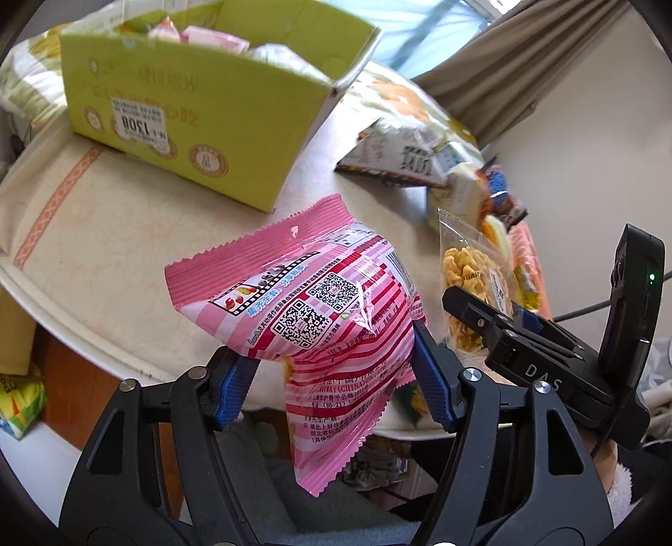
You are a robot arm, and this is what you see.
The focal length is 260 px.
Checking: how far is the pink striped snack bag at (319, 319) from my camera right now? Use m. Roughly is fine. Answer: The distance between the lens and the pink striped snack bag at (319, 319) is 0.08m.
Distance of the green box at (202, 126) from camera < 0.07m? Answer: No.
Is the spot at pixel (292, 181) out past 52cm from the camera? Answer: No.
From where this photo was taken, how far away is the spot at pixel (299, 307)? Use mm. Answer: In camera coordinates, the spot at pixel (299, 307) has a depth of 86mm.
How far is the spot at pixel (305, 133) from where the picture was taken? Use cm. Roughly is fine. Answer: The spot at pixel (305, 133) lies at roughly 13cm from the camera.
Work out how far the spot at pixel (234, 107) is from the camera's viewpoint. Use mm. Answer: The spot at pixel (234, 107) is at a depth of 118mm.
